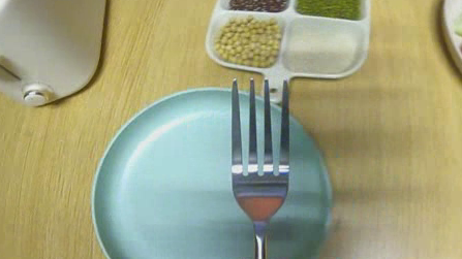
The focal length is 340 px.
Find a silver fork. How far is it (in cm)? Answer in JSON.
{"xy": [259, 180], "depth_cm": 15.6}
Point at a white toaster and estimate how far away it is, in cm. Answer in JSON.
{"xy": [21, 30], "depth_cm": 23.1}
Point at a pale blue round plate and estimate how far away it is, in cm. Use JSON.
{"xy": [173, 226], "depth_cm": 28.6}
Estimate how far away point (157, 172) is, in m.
0.30
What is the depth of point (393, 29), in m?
0.33
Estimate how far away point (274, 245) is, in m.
0.27
